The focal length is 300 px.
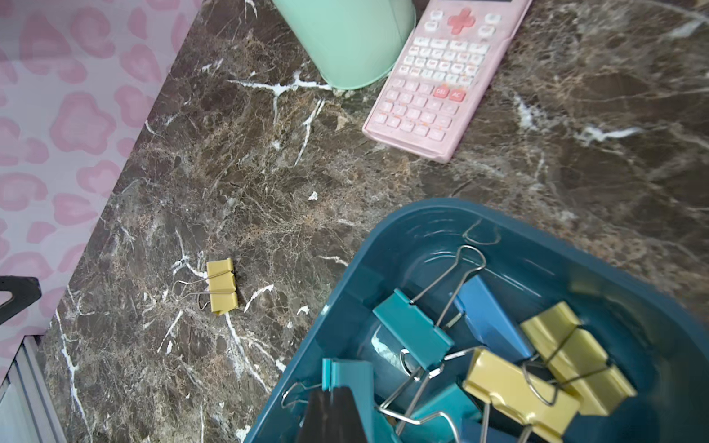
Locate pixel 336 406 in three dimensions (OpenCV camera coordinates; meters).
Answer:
(-0.005, 0.048, 0.081)

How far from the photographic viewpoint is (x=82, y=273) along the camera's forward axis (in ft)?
1.44

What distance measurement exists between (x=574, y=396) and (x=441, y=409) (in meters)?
0.07

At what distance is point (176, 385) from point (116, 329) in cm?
14.5

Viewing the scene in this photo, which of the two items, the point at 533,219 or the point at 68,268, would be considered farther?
the point at 68,268

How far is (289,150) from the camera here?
32.6cm

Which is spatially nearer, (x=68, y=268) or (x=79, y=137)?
(x=79, y=137)

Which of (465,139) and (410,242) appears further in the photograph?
(465,139)

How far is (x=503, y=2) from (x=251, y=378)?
365 millimetres

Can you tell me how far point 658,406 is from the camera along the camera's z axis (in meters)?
0.16

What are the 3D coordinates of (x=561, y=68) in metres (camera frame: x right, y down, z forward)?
(0.148, -0.102, 0.239)

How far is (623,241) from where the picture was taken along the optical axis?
0.652 feet

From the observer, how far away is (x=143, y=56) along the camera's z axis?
47.4cm

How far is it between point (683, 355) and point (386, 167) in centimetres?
19.9

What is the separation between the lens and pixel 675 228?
0.629 ft

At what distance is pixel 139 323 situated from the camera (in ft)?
1.16

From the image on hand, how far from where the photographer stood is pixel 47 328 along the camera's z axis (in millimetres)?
482
